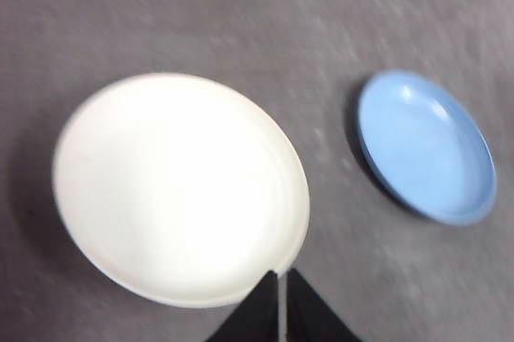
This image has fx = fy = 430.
To be level with the blue plate at 425,148, the gripper must still advance 40.0 cm.
Projected onto the approach axis, the distance from the fingertips to the white plate at 183,194 comes to 22.8 cm.
